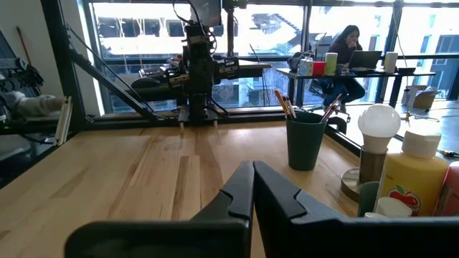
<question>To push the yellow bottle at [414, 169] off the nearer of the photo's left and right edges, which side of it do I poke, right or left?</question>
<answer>left</answer>
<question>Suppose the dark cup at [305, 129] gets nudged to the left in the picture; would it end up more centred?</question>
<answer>yes</answer>
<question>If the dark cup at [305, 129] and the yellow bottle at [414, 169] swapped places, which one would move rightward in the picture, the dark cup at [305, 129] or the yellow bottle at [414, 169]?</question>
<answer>the dark cup</answer>
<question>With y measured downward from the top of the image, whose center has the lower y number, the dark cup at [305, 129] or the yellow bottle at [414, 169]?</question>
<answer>the dark cup</answer>
